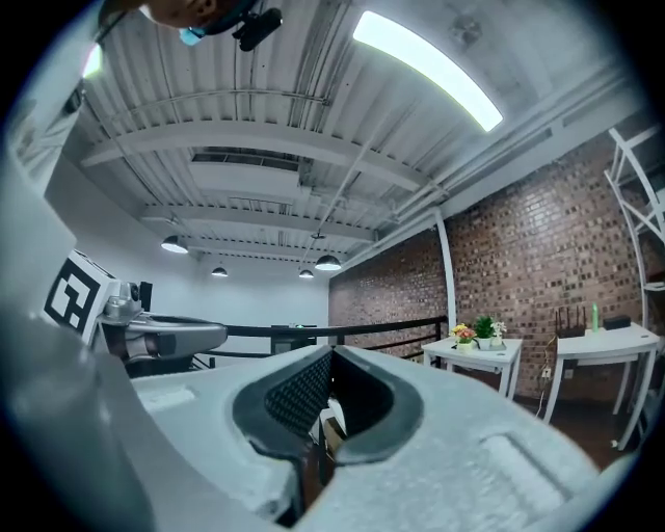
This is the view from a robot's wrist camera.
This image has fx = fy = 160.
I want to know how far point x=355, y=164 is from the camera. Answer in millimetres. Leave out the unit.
1449
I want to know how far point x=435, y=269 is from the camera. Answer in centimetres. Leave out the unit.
214.5
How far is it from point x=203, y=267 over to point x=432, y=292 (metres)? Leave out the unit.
6.703
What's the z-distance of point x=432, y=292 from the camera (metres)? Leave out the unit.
2.156
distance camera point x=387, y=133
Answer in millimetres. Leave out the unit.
1413
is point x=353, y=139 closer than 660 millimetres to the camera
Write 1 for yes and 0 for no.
0
